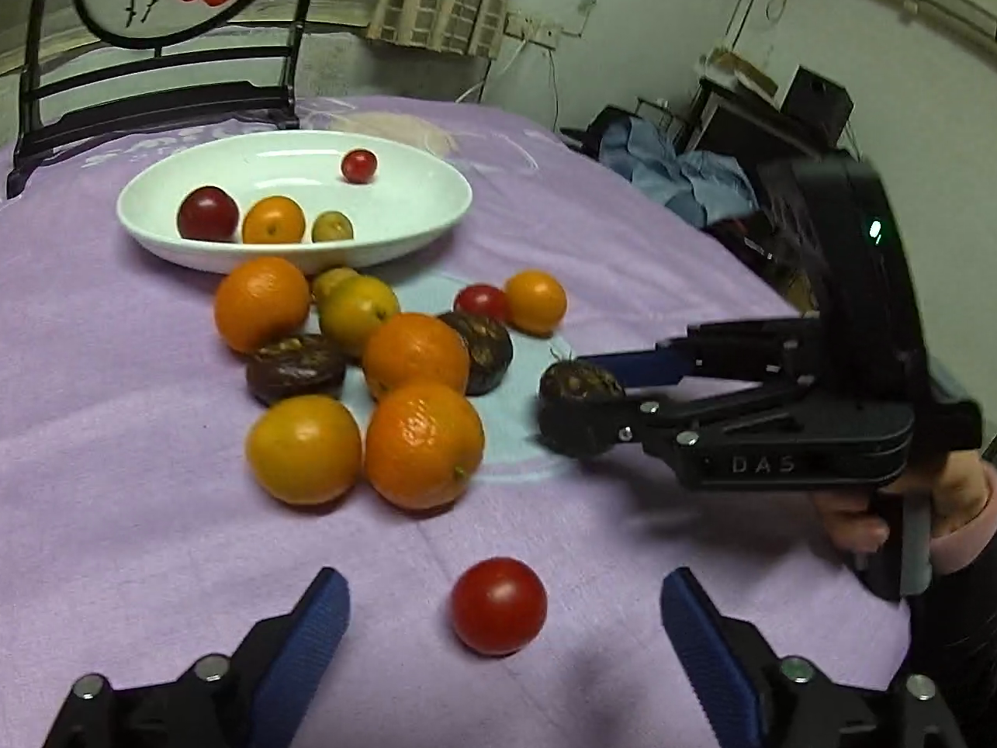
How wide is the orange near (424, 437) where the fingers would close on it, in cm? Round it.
4 cm
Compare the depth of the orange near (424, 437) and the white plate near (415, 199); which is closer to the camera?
the orange
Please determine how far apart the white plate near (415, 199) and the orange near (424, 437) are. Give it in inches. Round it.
11 in
